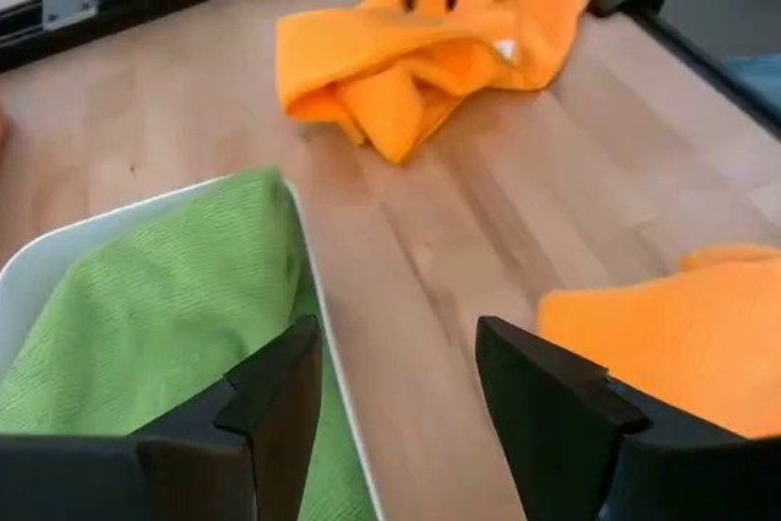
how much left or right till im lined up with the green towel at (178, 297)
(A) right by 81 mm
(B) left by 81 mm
B

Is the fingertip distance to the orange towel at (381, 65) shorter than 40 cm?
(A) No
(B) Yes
B

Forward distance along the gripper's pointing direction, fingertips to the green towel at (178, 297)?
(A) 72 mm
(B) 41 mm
A

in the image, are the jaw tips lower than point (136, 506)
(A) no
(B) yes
A

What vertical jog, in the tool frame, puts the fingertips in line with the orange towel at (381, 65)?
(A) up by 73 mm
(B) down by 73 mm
A

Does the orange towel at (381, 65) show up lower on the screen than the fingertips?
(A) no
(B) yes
A

